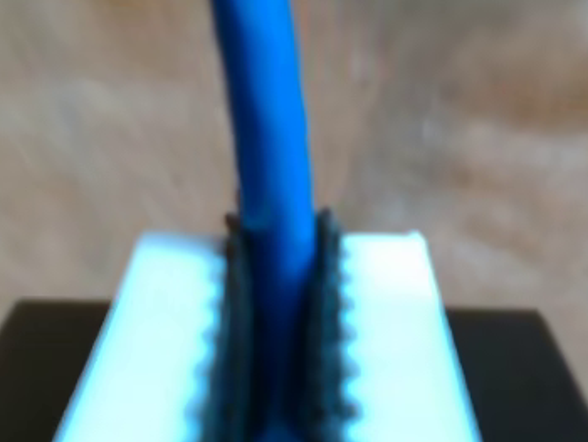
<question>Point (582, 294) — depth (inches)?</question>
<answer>6.2 in</answer>
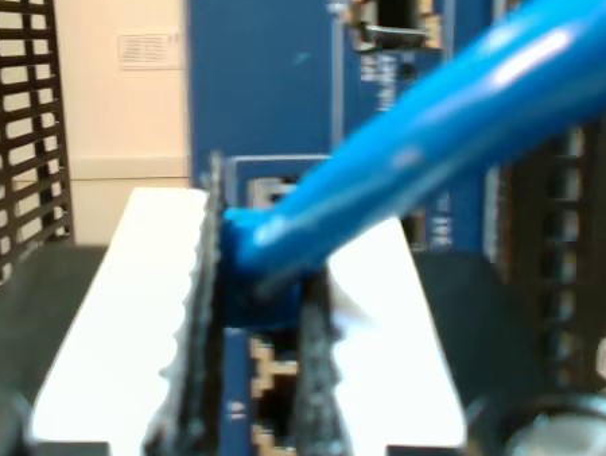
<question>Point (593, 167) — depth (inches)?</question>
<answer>4.5 in</answer>
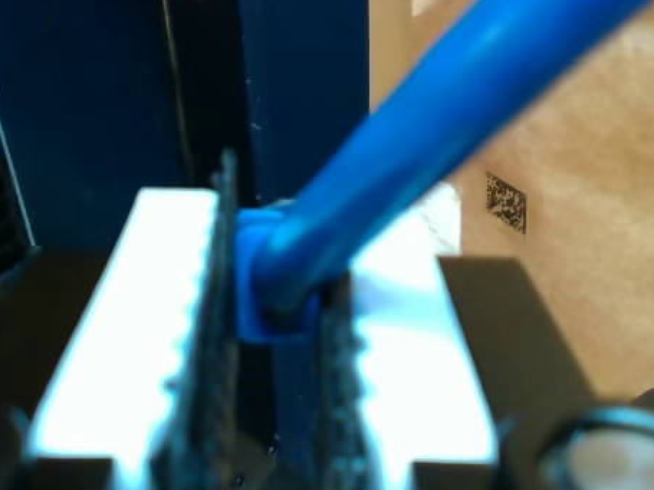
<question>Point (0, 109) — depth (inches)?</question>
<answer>13.7 in</answer>
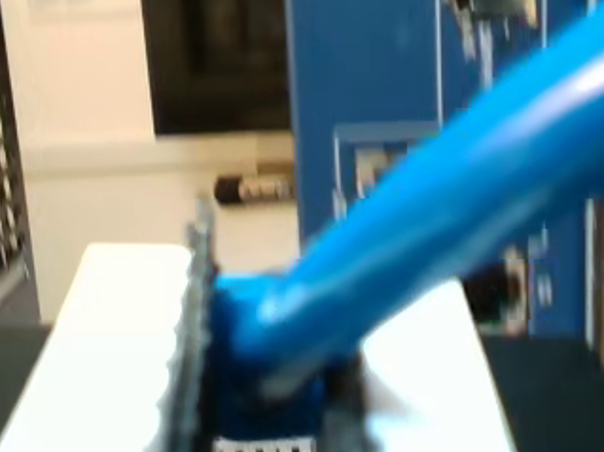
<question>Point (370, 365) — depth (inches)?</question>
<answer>3.5 in</answer>
